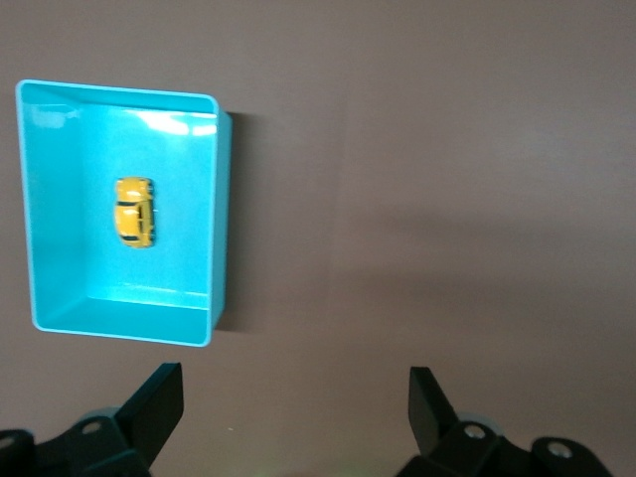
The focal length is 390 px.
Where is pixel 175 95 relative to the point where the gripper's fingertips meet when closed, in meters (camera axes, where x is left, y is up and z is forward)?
(0.161, 0.235, 0.286)

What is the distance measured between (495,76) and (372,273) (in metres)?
0.326

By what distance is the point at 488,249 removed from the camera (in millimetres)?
575

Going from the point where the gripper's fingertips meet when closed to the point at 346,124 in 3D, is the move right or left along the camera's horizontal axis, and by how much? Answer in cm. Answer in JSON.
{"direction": "right", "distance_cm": 4.6}

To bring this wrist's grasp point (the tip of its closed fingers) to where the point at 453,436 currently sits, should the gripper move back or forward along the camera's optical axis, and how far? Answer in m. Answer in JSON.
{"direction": "back", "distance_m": 0.060}

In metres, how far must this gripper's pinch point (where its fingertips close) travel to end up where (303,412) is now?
0.525

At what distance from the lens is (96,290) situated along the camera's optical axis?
1.989 ft

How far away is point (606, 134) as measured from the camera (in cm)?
53.7

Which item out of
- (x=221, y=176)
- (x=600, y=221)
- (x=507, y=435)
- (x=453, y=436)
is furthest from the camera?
(x=507, y=435)

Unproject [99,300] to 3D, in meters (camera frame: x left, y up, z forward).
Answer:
(0.349, -0.091, 0.603)

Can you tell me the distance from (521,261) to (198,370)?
1.763 ft

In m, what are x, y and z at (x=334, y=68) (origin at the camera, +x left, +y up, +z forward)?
(-0.018, 0.241, 0.530)

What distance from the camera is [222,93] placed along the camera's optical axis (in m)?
0.541

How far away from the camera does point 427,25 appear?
51.5 cm

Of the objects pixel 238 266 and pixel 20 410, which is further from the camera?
pixel 20 410

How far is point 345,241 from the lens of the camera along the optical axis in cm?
57.9

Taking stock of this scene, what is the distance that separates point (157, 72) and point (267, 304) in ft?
1.224

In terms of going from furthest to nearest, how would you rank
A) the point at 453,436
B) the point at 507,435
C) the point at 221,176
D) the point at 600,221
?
the point at 507,435 → the point at 600,221 → the point at 221,176 → the point at 453,436

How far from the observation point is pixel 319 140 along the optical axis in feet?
1.804

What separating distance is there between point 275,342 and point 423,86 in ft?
1.445

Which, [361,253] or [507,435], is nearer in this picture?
[361,253]

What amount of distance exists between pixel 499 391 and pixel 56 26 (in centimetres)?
85.5

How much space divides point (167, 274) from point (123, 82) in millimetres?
286

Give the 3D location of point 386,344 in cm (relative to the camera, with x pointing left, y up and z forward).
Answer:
(-10.3, -16.1, 61.1)

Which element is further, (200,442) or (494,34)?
(200,442)

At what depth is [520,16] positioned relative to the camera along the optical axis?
1.673 ft

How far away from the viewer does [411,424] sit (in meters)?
0.146
